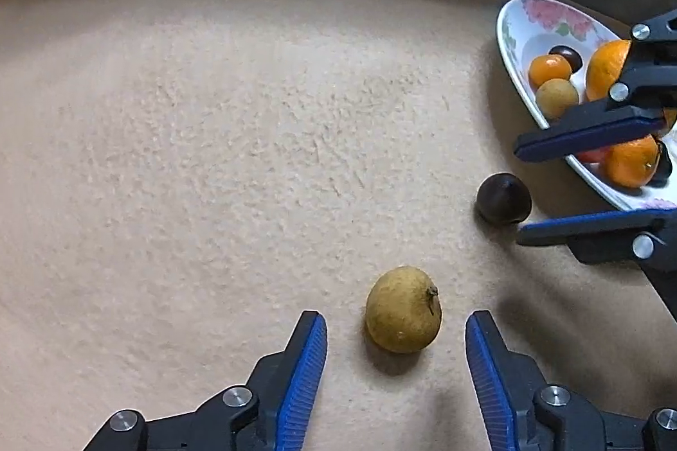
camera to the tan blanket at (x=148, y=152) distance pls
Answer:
Around 13.6 cm
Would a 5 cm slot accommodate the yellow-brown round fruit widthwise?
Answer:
Yes
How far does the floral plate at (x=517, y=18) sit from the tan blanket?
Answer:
Around 21.6 cm
